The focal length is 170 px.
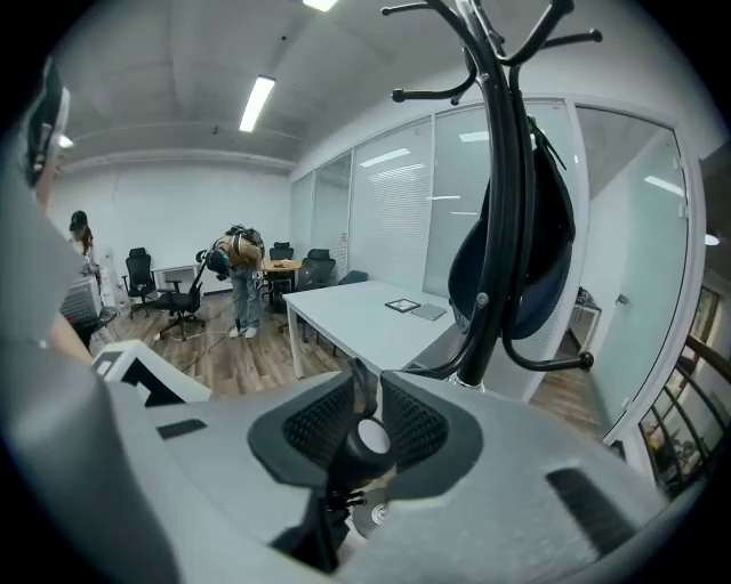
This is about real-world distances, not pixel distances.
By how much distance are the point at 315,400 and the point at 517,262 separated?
20.1cm

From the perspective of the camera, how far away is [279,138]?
2721 millimetres

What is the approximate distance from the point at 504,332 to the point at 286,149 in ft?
14.903

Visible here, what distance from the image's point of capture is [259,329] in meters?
1.993

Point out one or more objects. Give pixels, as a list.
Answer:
- thin black strap (360,389)

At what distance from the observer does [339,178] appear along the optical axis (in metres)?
2.178

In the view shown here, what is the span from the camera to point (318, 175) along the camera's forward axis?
2549 mm

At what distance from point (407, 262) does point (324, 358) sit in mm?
1243

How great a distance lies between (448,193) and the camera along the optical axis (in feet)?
3.951

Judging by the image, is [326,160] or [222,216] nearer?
[326,160]

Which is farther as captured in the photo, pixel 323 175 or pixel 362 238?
pixel 323 175

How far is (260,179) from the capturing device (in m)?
3.002

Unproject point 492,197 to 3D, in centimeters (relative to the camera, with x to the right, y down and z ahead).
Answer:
(12.1, -8.8, 13.5)

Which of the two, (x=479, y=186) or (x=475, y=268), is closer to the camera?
(x=475, y=268)

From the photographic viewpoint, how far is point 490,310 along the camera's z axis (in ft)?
0.492

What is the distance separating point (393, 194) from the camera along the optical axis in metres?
1.578

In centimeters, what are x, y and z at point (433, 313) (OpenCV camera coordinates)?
(40.3, 16.0, 102.4)

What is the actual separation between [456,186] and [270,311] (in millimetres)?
2873
